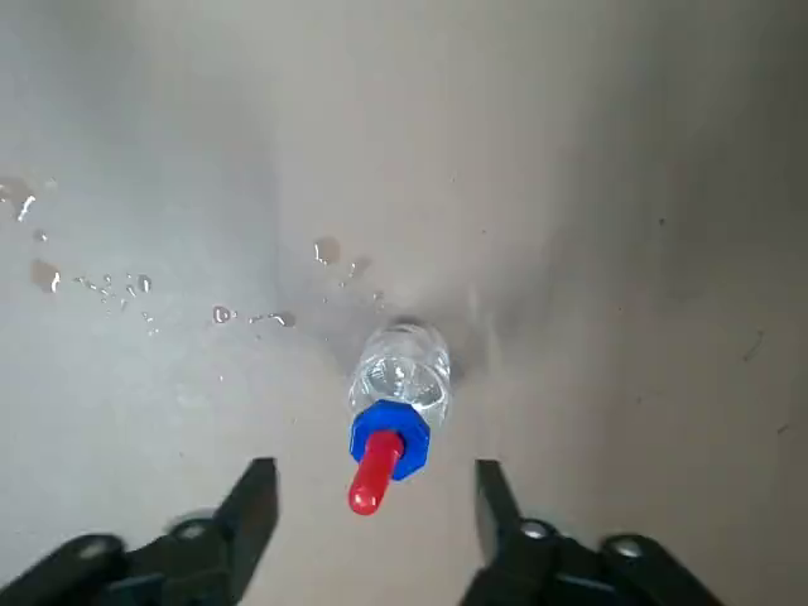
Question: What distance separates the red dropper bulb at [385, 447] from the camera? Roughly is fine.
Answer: ~20 centimeters.

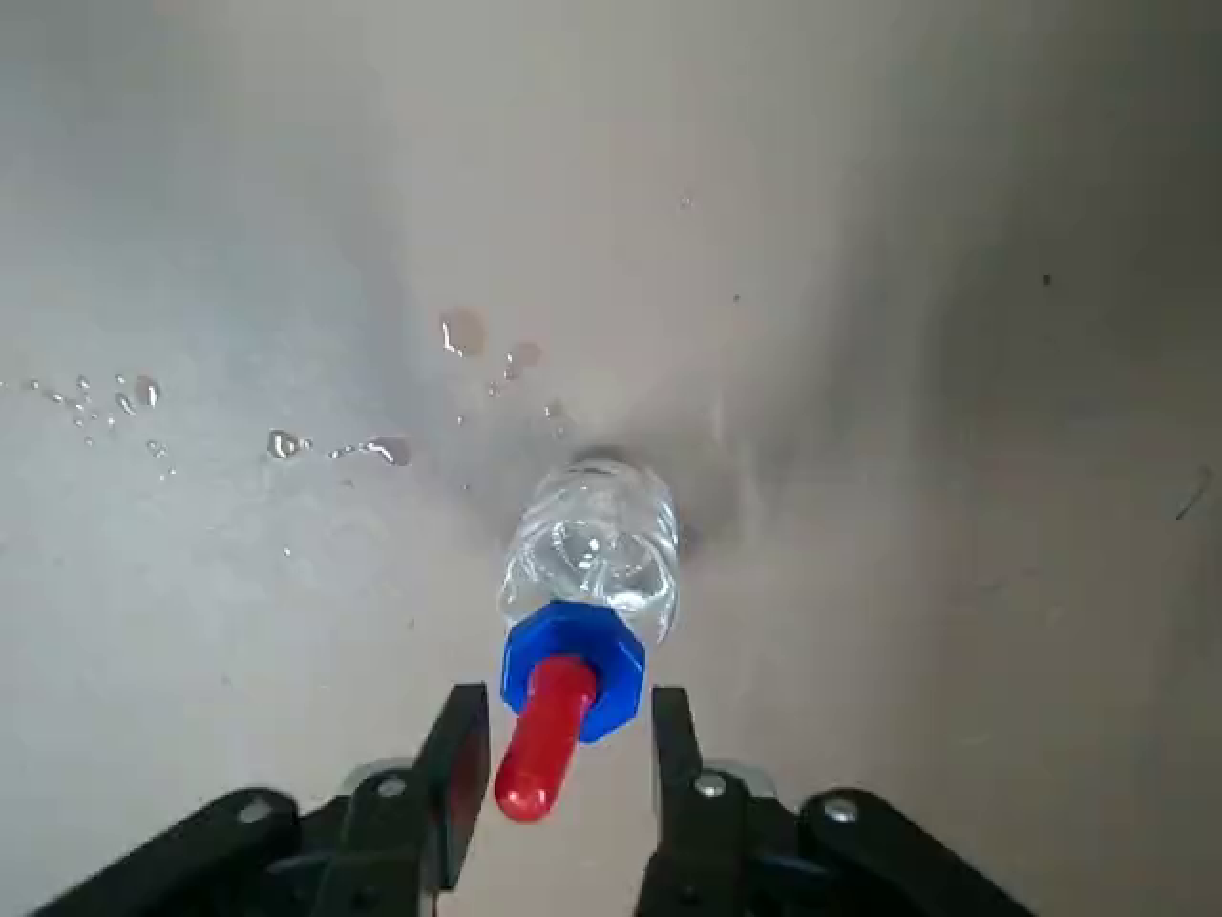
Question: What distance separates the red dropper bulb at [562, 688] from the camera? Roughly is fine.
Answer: ~16 centimeters.

